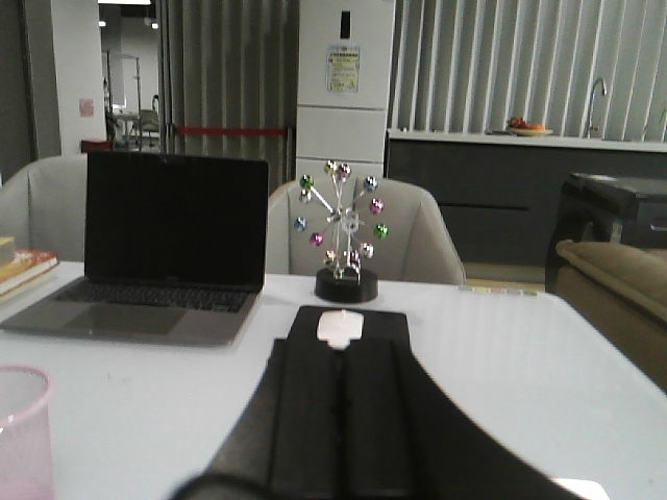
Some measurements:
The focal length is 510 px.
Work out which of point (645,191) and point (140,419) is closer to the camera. point (140,419)
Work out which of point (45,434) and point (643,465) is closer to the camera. point (45,434)
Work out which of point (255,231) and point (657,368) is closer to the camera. point (255,231)
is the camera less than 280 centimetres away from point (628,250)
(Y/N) Y
